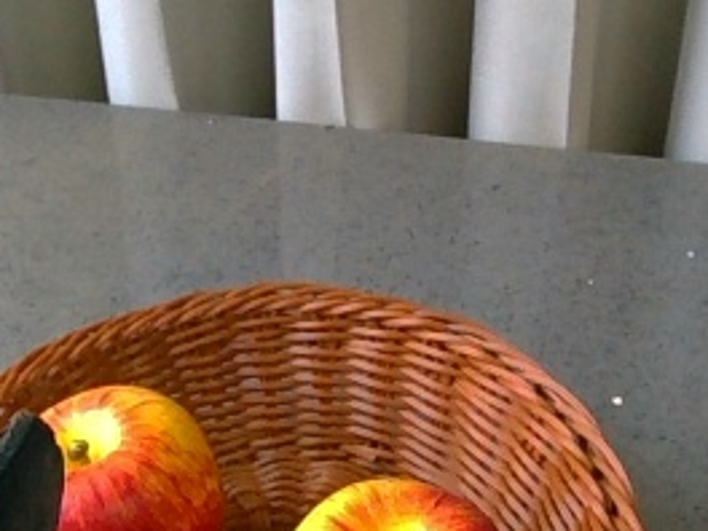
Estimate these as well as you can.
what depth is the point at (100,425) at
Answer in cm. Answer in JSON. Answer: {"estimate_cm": 34.2}
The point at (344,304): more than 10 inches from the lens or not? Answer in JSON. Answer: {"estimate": true}
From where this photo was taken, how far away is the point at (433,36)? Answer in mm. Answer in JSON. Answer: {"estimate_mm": 676}
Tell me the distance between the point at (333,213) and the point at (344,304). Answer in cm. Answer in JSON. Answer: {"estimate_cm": 20.9}
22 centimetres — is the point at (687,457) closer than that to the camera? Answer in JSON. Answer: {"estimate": false}
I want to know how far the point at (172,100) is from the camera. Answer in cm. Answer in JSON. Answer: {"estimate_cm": 72.0}
